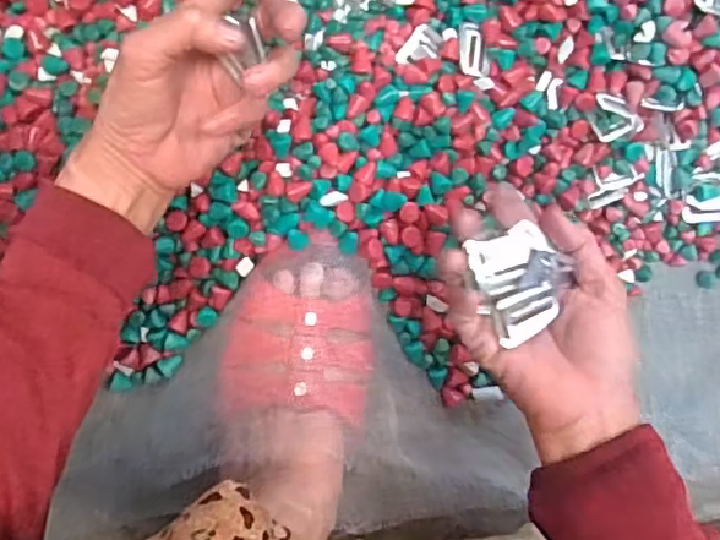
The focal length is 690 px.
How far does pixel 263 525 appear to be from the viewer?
29.7 cm

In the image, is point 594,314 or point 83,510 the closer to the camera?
point 594,314

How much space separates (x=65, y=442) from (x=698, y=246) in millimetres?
427

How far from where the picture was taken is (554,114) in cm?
46.6

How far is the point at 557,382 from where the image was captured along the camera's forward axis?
1.187ft

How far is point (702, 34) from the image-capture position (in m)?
0.42

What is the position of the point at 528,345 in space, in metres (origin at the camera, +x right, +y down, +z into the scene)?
(0.093, 0.040, 0.377)

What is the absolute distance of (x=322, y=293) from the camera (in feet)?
1.53

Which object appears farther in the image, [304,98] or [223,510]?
[304,98]

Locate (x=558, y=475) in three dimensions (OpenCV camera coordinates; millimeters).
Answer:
(102, 103, 356)

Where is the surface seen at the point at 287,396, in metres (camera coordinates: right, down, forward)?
(-0.045, 0.078, 0.453)

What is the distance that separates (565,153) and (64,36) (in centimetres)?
35.3

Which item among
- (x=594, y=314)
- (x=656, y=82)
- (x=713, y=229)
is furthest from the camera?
(x=713, y=229)

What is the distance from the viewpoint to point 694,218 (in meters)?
0.48

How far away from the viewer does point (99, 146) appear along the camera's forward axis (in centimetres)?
34.5

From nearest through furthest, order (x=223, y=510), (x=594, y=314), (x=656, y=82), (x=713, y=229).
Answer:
(x=223, y=510), (x=594, y=314), (x=656, y=82), (x=713, y=229)

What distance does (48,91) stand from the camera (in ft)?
1.50

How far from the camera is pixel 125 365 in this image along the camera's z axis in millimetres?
492

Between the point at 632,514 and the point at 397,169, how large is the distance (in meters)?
0.25

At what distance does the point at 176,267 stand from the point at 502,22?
0.28 m

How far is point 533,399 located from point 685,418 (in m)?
0.21

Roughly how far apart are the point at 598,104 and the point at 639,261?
0.403 ft

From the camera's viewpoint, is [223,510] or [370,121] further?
[370,121]
